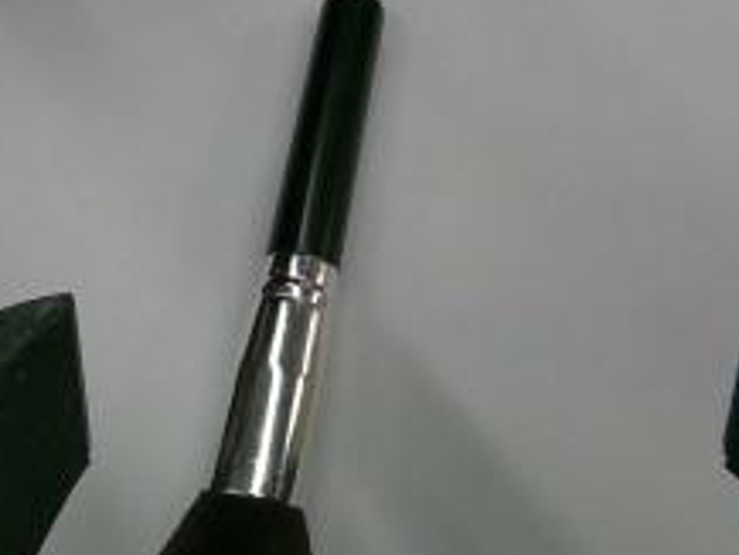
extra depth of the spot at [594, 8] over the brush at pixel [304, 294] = 2 inches.
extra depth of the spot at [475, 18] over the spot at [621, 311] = 1 inch.
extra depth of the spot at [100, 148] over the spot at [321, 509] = 1 inch.
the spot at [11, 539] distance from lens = 3 inches.
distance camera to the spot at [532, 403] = 6 inches.
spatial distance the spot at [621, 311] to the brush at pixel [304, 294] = 3 inches.
